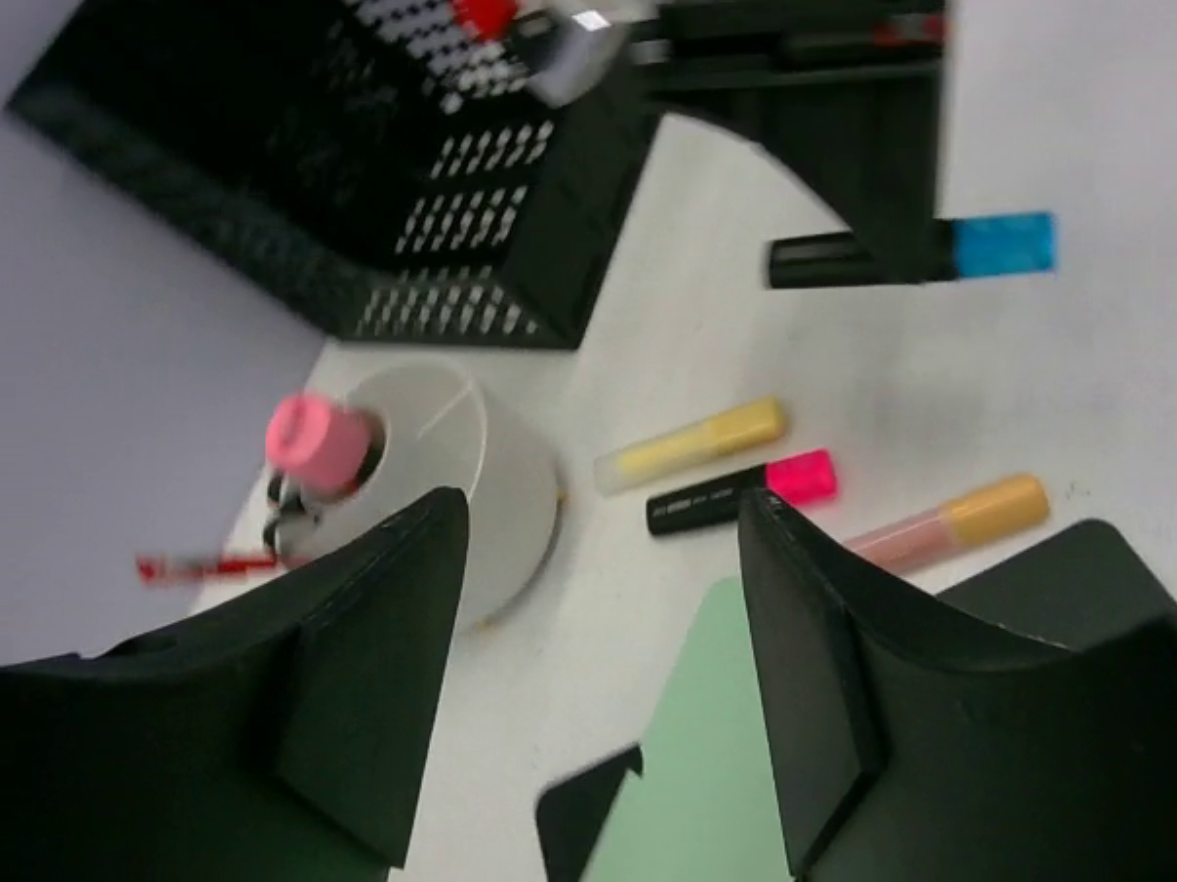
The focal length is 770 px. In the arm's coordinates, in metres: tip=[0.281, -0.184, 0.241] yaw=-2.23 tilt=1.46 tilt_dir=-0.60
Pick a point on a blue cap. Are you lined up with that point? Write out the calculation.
Blue cap: pixel (996, 246)
Where the gripper would land if lowered straight down: (875, 721)
Error right in the picture ~ 0.093 m
Error up in the picture ~ 0.133 m
Picture right, in the arm's axes = (cos(yaw), sin(yaw)) = (cos(-2.23), sin(-2.23)) = (-0.612, -0.790)
Picture up, in the arm's axes = (-sin(yaw), cos(yaw)) = (0.790, -0.612)
Move = error right * picture right + error up * picture up = 0.093 * (-0.612, -0.790) + 0.133 * (0.790, -0.612) = (0.048, -0.155) m
Target = tip + move = (0.281, -0.184) + (0.048, -0.155) = (0.329, -0.339) m
Distance to move = sqrt(0.048**2 + (-0.155)**2) = 0.162 m
Lined up (within 0.02 m)? 0.162 >= 0.02, so no
